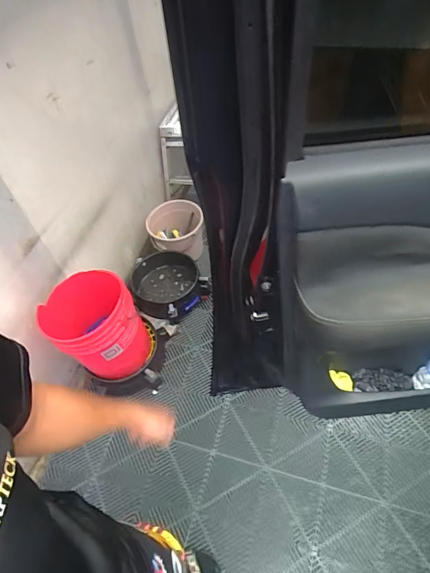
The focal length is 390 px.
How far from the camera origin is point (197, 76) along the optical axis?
350 millimetres

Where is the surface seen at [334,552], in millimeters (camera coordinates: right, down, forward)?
(375, 839, 1238)

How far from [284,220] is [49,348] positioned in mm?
1127

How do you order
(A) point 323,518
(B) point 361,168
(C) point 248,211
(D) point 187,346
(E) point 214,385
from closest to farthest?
(B) point 361,168 → (C) point 248,211 → (E) point 214,385 → (A) point 323,518 → (D) point 187,346

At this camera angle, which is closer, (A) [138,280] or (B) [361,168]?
(B) [361,168]

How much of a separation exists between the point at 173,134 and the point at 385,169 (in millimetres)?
1593

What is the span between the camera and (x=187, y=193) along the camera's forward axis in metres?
2.14

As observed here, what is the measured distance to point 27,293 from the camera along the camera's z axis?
4.258 ft

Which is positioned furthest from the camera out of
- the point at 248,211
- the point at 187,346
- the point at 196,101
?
the point at 187,346

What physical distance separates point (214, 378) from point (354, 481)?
72.3cm

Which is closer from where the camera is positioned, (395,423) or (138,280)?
(395,423)

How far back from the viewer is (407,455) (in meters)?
1.39

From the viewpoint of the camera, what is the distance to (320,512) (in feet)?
4.28

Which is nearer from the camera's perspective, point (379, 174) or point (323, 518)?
point (379, 174)

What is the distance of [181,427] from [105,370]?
1.253ft

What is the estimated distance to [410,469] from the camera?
4.456 ft

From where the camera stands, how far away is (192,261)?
184.8 centimetres

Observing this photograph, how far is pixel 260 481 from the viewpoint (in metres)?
1.37

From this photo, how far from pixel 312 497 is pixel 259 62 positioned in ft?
4.58

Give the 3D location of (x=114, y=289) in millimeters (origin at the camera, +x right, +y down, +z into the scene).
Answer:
(-339, 10, 1321)

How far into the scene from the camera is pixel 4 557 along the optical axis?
0.21 meters

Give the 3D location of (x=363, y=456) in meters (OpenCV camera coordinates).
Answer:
(0.529, 0.608, 1.404)

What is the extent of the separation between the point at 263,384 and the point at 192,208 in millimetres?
1110
